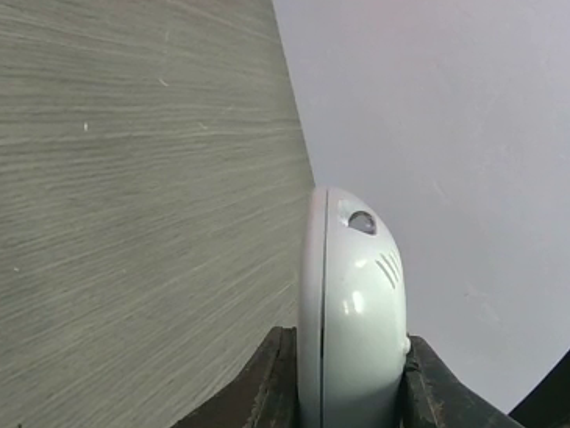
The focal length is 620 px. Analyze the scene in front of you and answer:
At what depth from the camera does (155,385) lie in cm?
32.1

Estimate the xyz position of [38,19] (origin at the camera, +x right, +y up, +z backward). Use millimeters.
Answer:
(-112, 88, -306)

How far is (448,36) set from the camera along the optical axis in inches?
25.24

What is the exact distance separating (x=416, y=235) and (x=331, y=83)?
19.0 cm

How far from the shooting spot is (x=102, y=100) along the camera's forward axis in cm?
33.8

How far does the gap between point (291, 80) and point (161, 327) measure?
15.58 inches

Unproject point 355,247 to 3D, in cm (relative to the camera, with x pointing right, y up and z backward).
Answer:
(1.2, -0.6, -10.6)

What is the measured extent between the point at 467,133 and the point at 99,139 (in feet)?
1.426

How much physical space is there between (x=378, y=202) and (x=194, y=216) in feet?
1.067

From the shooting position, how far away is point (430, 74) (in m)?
0.651

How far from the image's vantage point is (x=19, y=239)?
26.1 cm

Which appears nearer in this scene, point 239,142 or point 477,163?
point 239,142

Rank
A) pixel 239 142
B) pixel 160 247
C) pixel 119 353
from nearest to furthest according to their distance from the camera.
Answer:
pixel 119 353 → pixel 160 247 → pixel 239 142

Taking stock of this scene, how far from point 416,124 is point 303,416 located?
23.26 inches

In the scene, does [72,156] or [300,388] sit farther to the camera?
[72,156]

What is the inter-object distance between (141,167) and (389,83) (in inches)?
14.94

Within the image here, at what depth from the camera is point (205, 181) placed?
42.8 cm

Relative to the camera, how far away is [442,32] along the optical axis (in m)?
0.643

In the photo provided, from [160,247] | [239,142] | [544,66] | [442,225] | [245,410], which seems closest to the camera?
[245,410]

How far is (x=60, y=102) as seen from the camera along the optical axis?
0.305 m

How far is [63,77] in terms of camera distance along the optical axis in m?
0.312

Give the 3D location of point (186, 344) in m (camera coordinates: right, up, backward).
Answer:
(-0.056, -0.076, -0.358)

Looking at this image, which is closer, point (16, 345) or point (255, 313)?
point (16, 345)
